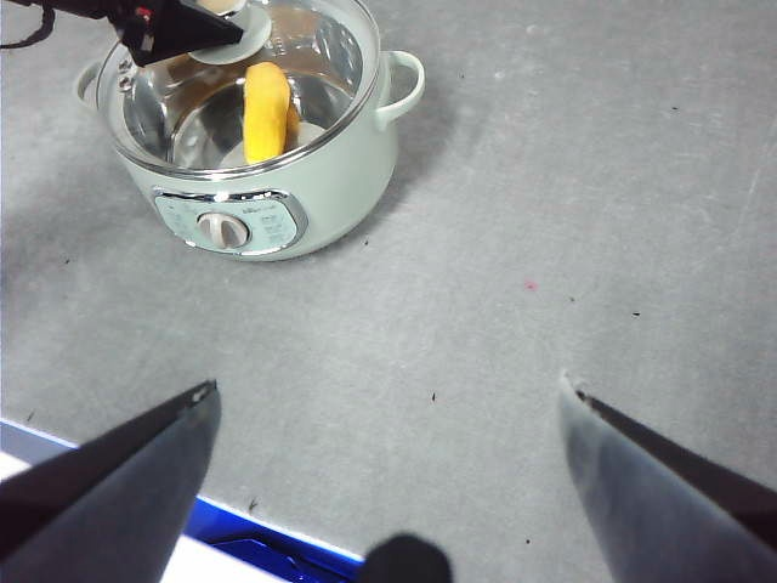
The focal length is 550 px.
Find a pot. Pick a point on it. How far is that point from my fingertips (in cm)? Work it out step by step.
Where the fingertips would meet: pixel (397, 395), depth: about 13.4 cm
Pot: pixel (353, 170), depth: about 44.4 cm
Ahead = object depth - fingertip depth = 44.4 - 13.4 = 31.0 cm
Right of the fingertips: about -3.6 cm
Down from the fingertips: about -12.3 cm
Distance = sqrt(ahead^2 + right^2 + down^2) = sqrt(31.0^2 + (-3.6)^2 + (-12.3)^2) = 33.5 cm
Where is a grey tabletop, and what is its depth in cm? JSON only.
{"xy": [583, 219], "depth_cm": 51.1}
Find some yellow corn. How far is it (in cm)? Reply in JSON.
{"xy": [268, 112], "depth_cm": 49.8}
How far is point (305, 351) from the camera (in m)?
0.47
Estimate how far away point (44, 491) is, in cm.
7.9
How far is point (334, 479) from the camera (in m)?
0.42
